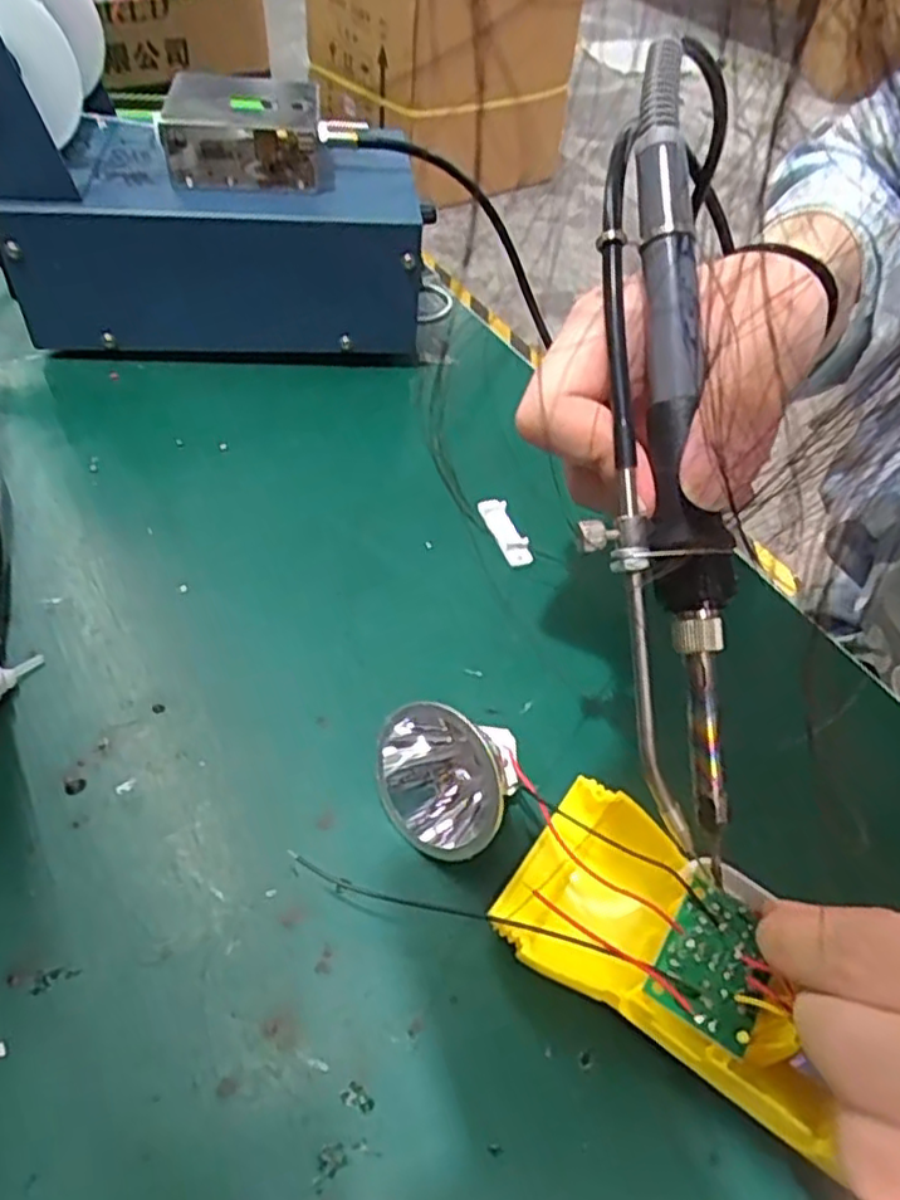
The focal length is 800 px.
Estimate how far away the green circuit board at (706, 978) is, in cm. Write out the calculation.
Endpoints: (745, 906), (691, 1025)
True span ≈ 3.2 cm
Apparent span = √((745 - 691)² + (1025 - 906)²) = 131 px
Depth = focal length × true span / apparent span = 800 × 3.2 / 131 = 19.5 cm
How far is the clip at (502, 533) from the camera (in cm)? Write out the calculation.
Endpoints: (487, 500), (527, 566)
True span ≈ 3.1 cm
Apparent span = √((527 - 487)² + (566 - 500)²) = 77 px
Depth = focal length × true span / apparent span = 800 × 3.1 / 77 = 32.2 cm
